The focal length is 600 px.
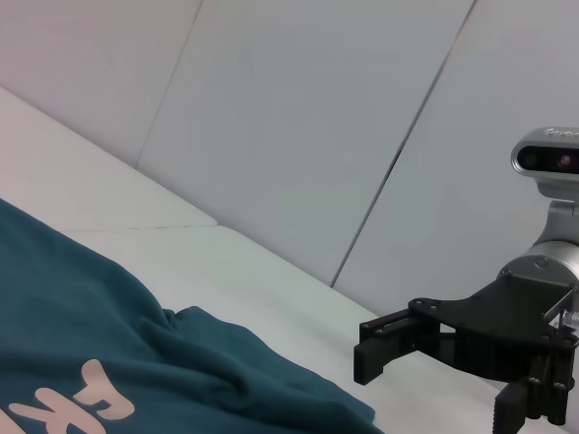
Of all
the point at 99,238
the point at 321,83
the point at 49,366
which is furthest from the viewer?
the point at 321,83

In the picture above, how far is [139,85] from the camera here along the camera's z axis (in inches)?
38.71

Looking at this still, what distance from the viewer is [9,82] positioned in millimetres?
1069

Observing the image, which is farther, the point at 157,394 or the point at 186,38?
the point at 186,38

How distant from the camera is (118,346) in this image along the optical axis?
0.425 meters

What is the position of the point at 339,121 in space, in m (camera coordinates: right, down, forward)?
(0.070, -0.135, 0.851)

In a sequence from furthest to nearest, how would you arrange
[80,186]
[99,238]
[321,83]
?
[321,83] → [80,186] → [99,238]

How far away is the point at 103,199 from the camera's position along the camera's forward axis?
29.65 inches

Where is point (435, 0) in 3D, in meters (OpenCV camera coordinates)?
(0.191, -0.284, 0.797)

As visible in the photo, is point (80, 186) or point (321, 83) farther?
point (321, 83)

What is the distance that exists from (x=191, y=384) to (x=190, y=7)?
0.701 metres

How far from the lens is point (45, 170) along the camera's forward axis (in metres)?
0.751

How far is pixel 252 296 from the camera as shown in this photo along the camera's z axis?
67.1cm

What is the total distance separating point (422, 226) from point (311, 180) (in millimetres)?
171

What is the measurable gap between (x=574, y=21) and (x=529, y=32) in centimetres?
5.1

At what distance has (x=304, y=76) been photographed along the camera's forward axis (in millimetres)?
870

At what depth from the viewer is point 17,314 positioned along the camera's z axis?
0.406m

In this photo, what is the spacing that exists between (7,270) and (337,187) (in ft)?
1.614

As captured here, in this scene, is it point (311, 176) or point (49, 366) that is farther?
point (311, 176)

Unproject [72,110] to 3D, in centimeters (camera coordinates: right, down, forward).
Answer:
(-37.4, -18.4, 103.3)

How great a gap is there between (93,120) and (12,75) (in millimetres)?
188

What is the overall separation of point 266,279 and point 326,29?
370 millimetres

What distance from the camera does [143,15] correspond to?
97.1 cm
